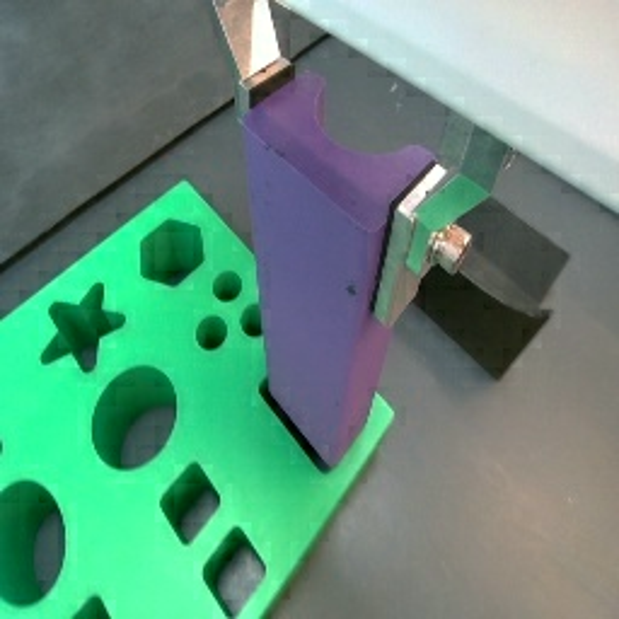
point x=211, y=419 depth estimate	236 mm
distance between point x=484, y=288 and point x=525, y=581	150 mm
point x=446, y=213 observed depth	98 mm
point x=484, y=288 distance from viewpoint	277 mm
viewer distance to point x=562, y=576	250 mm
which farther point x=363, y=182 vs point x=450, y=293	point x=450, y=293
